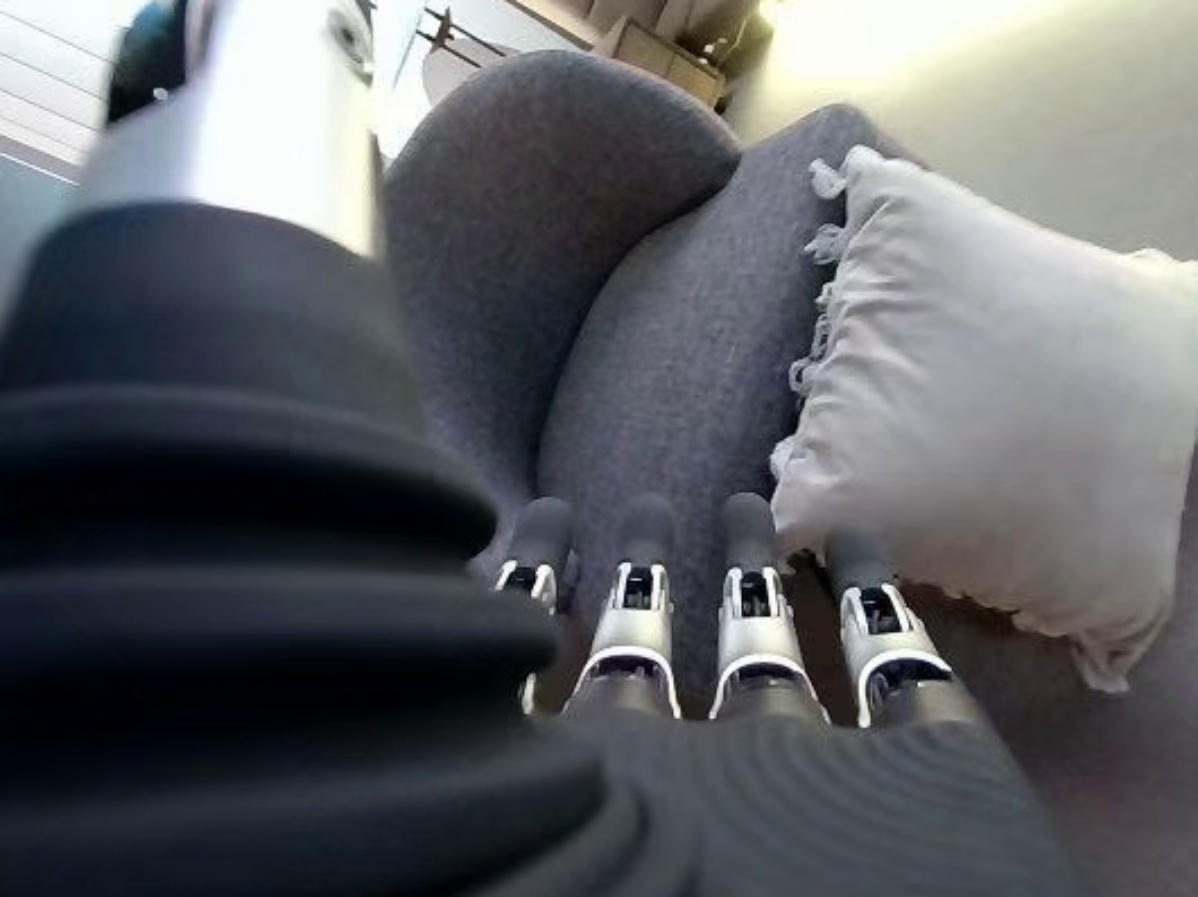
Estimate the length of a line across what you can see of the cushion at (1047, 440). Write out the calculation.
Physical size ≈ 33.6 cm
Endpoints: (819, 361), (1182, 488)
Size in the image = sqrt((1182 - 819)^2 + (488 - 361)^2) = 385 px
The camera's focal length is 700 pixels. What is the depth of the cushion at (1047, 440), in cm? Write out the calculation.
Distance = focal length * physical size / size in the image = 700 * 33.6 / 385 = 61.1 cm
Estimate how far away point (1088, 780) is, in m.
0.67
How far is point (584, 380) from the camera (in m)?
1.02
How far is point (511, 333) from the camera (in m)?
1.21
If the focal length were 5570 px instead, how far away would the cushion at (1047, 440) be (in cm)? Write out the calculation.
Distance = focal length * physical size / size in the image = 5570 * 33.6 / 385 = 486.1 cm
